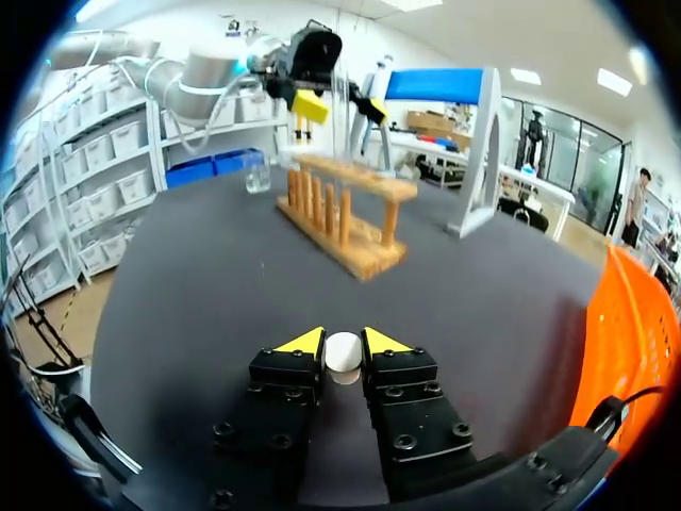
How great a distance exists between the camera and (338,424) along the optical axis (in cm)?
10.5

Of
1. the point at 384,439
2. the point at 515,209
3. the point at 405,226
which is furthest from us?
the point at 515,209

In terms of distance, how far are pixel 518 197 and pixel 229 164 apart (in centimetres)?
344.9

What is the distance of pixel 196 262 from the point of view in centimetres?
23.6

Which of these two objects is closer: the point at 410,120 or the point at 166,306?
the point at 166,306

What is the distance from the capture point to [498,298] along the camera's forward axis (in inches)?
7.60

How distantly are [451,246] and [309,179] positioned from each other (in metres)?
0.210

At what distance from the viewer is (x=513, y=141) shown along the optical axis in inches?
152.71

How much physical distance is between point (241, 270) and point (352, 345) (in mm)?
161

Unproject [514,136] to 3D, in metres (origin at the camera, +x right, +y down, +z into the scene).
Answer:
(4.151, -2.747, 3.808)

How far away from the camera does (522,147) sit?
2072 mm

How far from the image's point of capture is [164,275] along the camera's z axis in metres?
0.208

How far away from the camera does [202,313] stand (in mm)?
170

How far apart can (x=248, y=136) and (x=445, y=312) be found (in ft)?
8.011

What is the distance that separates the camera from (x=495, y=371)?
125 millimetres

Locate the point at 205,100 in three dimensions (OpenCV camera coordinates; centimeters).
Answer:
(-23.7, -25.3, 26.5)

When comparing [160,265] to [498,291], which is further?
[160,265]
